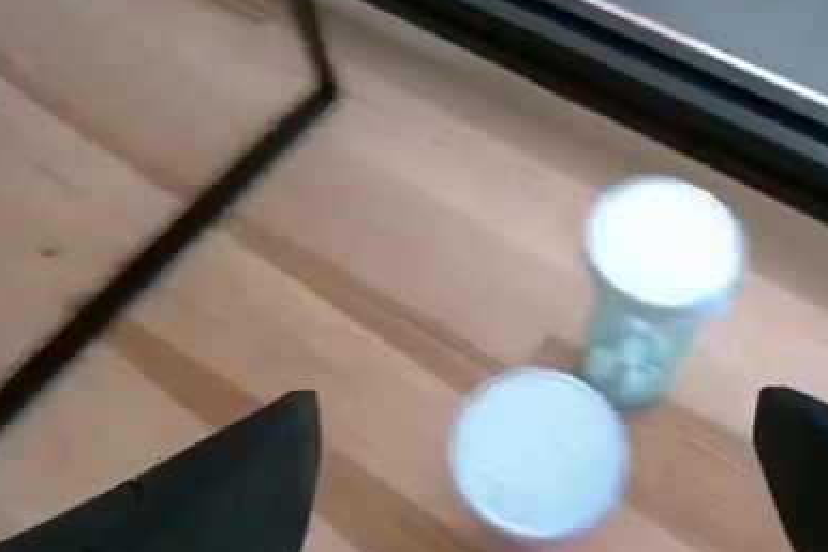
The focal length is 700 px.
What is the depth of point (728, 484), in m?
0.16
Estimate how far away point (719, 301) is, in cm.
11.9
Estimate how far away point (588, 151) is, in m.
0.20
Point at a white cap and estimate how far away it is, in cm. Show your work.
Location: (539, 439)
Edges: (449, 455), (625, 455)
Size in pixels = 625 - 449 = 176 px
Physical size ≈ 2.7 cm
Distance from the camera = focal length × physical size / size in pixels = 700 × 2.7 / 176 = 10.7 cm
